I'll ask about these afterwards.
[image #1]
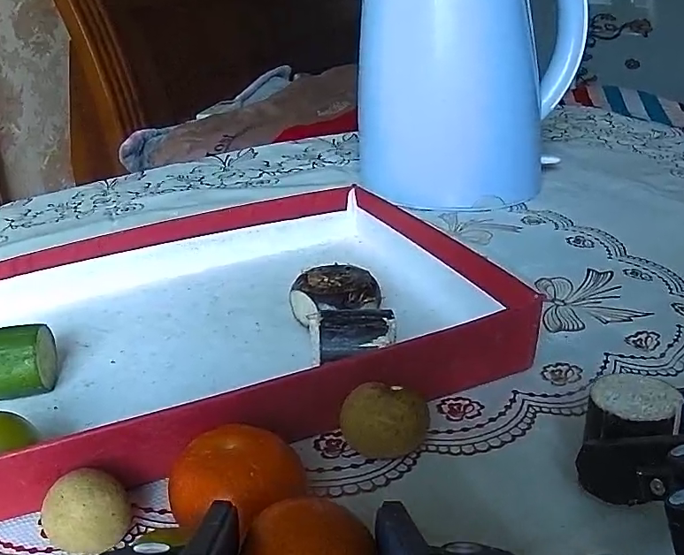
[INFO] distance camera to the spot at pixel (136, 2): 129.1 cm
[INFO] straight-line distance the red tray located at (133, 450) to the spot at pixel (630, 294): 26.6 cm
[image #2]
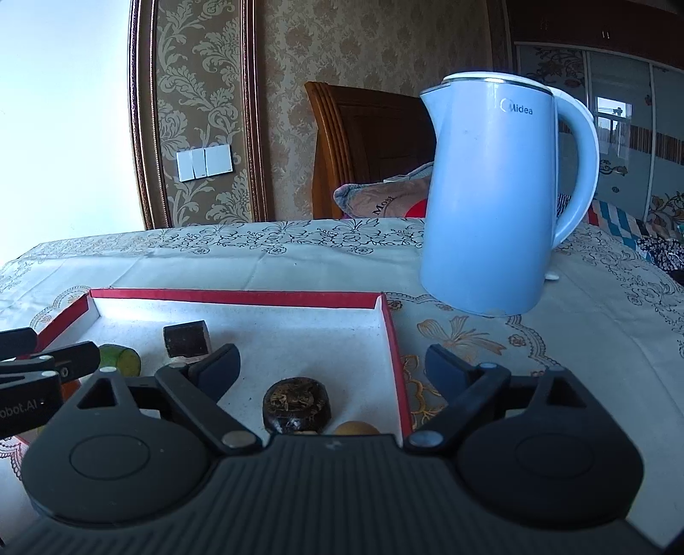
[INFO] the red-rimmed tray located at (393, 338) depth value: 21.5 cm
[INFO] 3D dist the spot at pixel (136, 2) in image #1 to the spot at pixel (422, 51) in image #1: 105.0 cm
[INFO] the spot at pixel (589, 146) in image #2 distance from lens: 24.0 cm
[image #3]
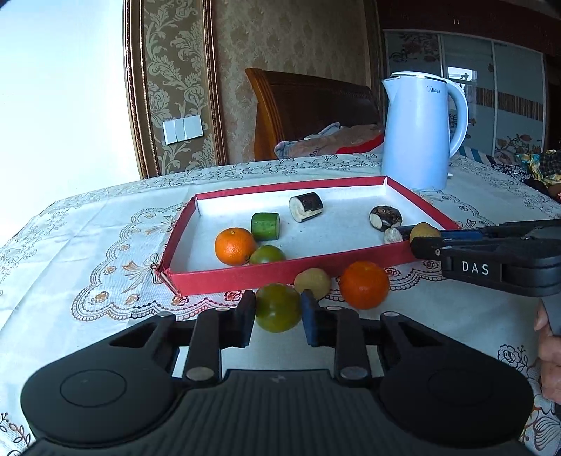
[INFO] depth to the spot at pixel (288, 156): 118.4 cm
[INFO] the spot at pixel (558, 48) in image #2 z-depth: 204.9 cm
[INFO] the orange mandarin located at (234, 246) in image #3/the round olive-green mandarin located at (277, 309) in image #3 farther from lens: the orange mandarin
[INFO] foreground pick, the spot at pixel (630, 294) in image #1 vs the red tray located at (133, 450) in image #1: the red tray located at (133, 450) in image #1
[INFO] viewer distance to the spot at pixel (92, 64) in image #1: 116.8 cm
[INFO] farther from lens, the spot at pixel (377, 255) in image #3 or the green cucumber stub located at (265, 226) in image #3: the green cucumber stub located at (265, 226) in image #3
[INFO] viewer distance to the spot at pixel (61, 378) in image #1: 29.5 cm
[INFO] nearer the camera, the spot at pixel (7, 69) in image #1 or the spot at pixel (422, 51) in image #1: the spot at pixel (422, 51) in image #1
